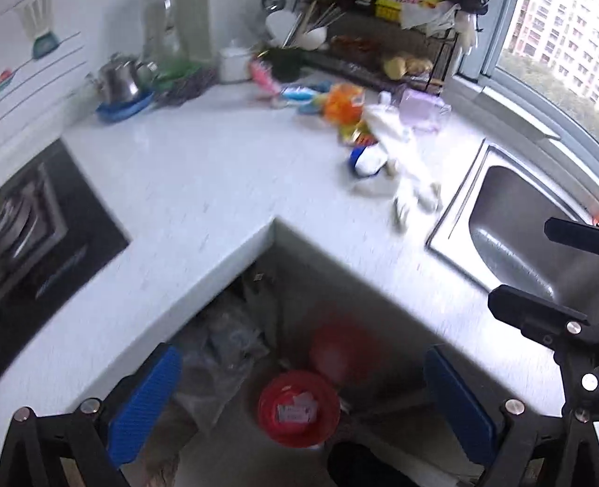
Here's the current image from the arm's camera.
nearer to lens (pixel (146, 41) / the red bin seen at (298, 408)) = pixel (146, 41)
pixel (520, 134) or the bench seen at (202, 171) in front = bench seen at (202, 171)
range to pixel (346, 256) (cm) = 26.6
